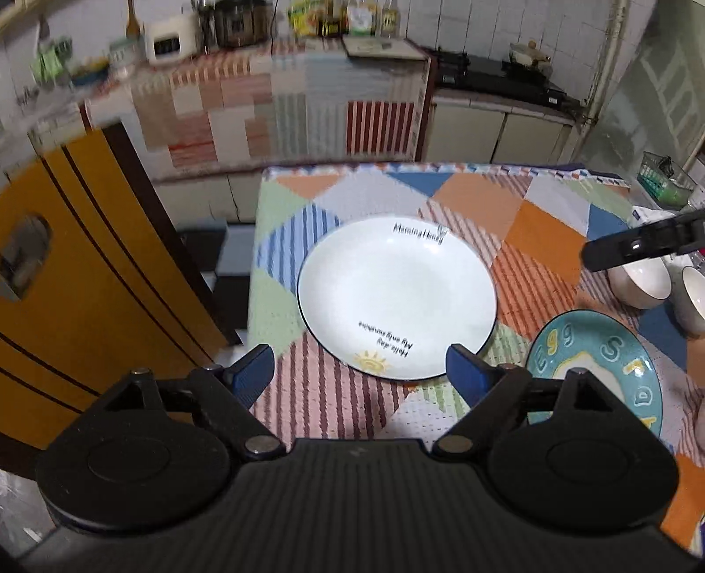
[request] How far is point (368, 68) from me, looking through this camera? Give it in mm. Tell me briefly.
[reply] Relative to the camera, point (368, 68) sits at a depth of 983 mm.
[request] How far is point (608, 361) from me, looking through this camera? Give it in mm. Tell me briefly.
[reply] Relative to the camera, point (608, 361) sits at a depth of 285 mm.
[request] How far is the white plate near (397, 295) from me, looking through this camera? Give it in mm. Tell me briefly.
[reply] Relative to the camera, the white plate near (397, 295) sits at a depth of 353 mm.
[request] How far is the patchwork tablecloth near (542, 229) from me, looking through this camera? Give it in mm. Tell me briefly.
[reply] Relative to the camera, the patchwork tablecloth near (542, 229) sits at a depth of 441 mm.
[request] How far is the yellow door near (88, 265) from me, looking through this camera? Give it in mm. Tell me briefly.
[reply] Relative to the camera, the yellow door near (88, 265) sits at a depth of 284 mm.
[request] How far is the cloth-covered counter near (287, 110) from me, looking through this camera? Give it in mm. Tell me briefly.
[reply] Relative to the camera, the cloth-covered counter near (287, 110) sits at a depth of 1075 mm.
